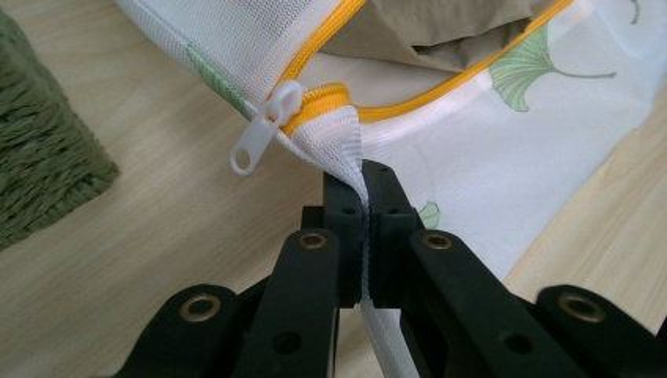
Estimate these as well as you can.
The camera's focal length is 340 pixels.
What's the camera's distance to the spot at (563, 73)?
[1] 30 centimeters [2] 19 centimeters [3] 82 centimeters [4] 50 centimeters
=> 2
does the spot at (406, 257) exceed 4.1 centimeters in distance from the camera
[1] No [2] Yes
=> 2
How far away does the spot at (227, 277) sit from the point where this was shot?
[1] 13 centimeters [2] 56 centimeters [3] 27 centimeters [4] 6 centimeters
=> 1
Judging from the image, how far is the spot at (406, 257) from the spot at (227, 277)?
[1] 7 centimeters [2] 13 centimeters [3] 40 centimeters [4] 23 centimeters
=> 1
